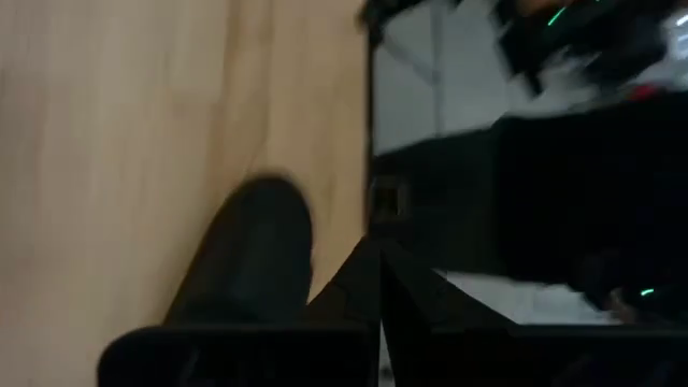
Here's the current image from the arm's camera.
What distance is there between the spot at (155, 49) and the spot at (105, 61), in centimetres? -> 3.8 centimetres or so.
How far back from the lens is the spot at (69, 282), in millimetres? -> Close to 213 millimetres.
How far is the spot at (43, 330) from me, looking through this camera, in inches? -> I'd say 8.0 inches.
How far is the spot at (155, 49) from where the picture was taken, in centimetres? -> 26.5 centimetres, roughly.
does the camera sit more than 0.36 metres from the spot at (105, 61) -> no
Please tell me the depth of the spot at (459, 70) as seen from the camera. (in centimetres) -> It's roughly 254.6 centimetres from the lens.
